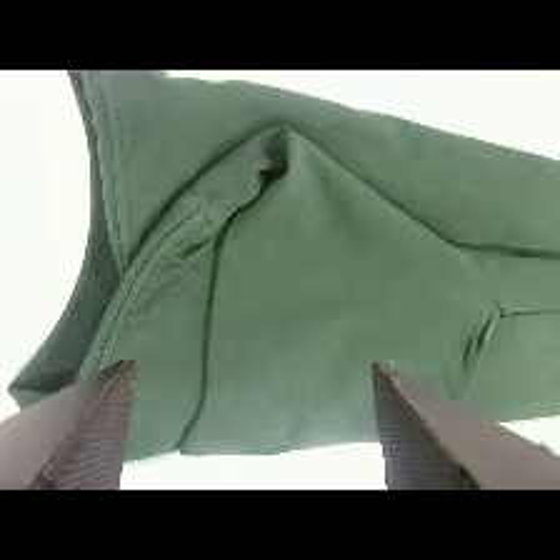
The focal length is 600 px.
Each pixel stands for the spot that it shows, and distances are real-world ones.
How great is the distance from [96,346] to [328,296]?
0.11 meters

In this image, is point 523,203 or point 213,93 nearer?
point 213,93

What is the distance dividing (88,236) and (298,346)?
10.4cm

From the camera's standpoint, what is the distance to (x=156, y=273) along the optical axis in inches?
8.98

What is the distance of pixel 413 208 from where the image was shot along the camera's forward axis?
28.0 centimetres

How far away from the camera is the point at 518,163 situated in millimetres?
301

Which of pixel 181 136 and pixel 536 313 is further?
pixel 536 313

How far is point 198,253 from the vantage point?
236 millimetres

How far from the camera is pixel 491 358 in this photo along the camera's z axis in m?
0.34

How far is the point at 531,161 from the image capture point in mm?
305

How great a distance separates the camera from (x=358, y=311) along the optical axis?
0.29 meters

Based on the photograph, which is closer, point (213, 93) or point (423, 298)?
point (213, 93)

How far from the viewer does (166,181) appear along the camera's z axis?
0.22m

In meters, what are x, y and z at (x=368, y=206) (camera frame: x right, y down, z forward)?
(0.048, -0.037, 0.266)

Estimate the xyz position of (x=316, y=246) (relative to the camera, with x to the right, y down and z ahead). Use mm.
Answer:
(24, -19, 263)

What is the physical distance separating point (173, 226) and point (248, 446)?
11.9cm

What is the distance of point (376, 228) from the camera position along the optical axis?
27.3cm

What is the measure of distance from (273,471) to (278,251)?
5.88 inches

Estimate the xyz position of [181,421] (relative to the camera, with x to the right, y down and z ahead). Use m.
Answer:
(-0.034, 0.056, 0.255)

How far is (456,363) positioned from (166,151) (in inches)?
7.76

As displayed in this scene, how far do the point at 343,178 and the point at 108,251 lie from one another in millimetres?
101
